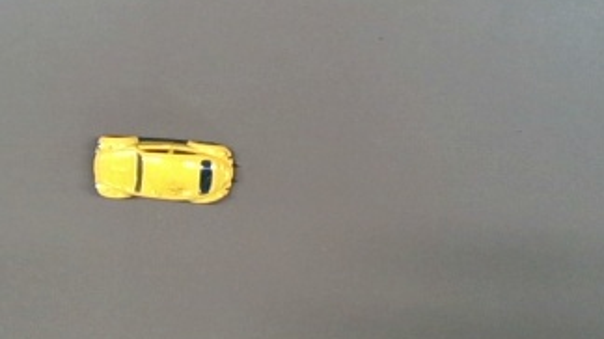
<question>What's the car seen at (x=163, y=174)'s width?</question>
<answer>1.7 in</answer>
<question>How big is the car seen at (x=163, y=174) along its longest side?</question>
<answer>4.3 in</answer>
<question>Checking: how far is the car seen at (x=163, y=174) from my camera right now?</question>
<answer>21.0 in</answer>
